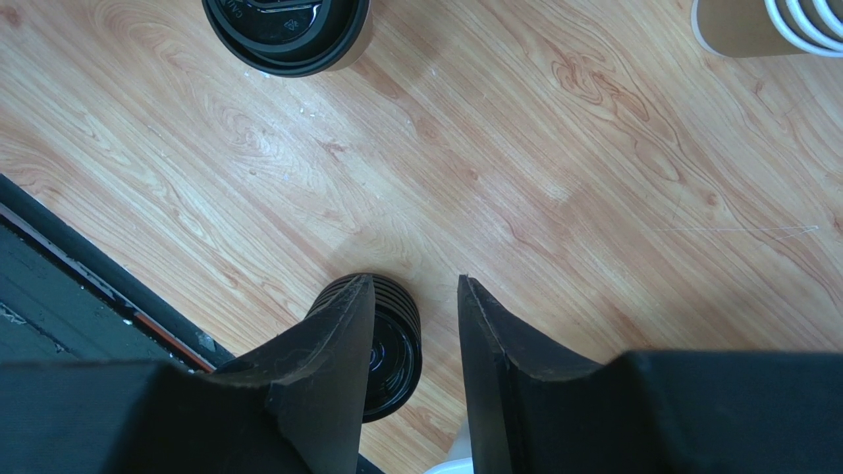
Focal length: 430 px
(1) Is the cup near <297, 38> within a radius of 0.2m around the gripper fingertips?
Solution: yep
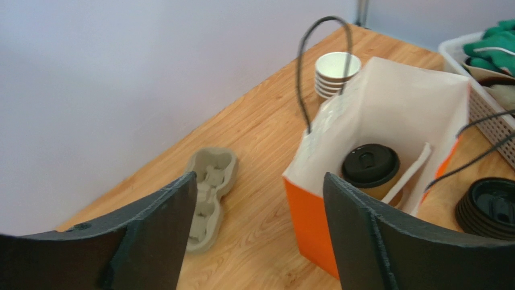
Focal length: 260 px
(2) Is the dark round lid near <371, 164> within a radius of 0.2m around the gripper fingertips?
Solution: nope
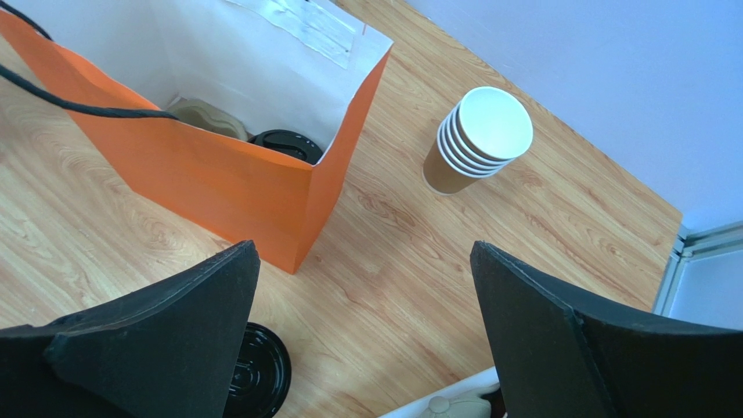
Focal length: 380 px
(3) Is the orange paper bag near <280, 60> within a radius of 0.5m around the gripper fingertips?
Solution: yep
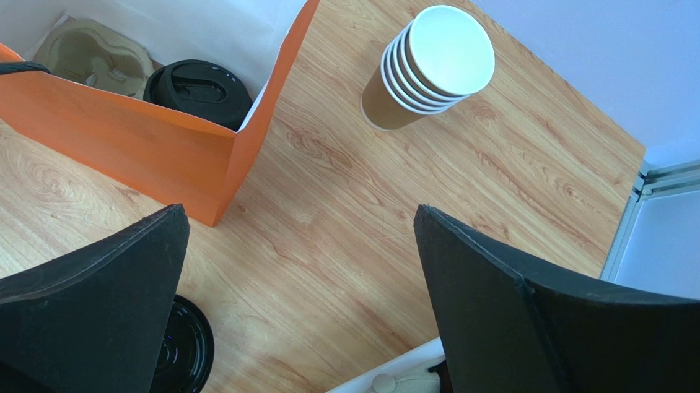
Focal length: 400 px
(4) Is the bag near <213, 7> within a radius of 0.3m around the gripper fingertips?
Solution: yep
